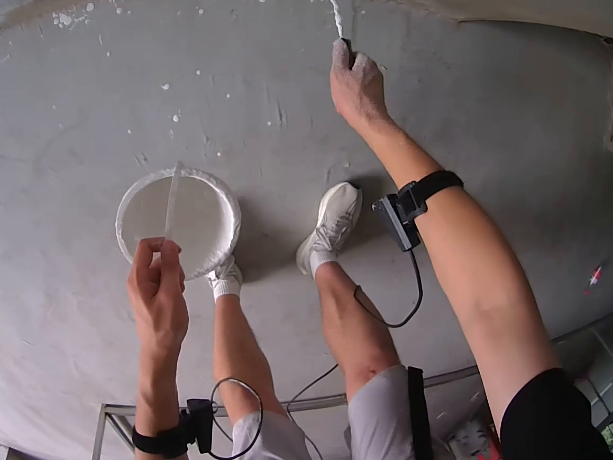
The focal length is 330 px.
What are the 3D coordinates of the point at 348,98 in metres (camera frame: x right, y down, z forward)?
(0.052, -0.159, 0.370)

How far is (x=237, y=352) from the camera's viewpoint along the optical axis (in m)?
0.626

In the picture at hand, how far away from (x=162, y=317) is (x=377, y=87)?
36.4 centimetres

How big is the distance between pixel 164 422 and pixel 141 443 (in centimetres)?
4.1

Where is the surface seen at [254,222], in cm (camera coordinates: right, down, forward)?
(-14.5, -2.0, 89.3)

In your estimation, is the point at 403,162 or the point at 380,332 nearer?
the point at 403,162

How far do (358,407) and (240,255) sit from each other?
0.623 meters

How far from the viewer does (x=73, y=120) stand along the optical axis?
2.052 ft

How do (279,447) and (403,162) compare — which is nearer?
(403,162)

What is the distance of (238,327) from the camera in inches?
27.60

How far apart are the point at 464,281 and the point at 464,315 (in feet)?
0.107

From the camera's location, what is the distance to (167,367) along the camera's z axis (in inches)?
11.76

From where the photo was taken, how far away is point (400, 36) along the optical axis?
2.303 feet

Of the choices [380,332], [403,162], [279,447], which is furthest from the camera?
[380,332]

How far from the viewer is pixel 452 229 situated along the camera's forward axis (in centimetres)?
29.0

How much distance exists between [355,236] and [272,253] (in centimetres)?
26.9

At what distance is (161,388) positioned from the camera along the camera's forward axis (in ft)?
0.957

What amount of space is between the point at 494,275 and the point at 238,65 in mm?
680

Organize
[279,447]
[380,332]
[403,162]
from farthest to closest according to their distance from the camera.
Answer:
[380,332], [279,447], [403,162]

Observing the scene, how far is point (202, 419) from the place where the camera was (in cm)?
33.2

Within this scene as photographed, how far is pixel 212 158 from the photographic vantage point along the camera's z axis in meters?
0.769

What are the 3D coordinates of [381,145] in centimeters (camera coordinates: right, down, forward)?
(8.6, -9.7, 35.7)
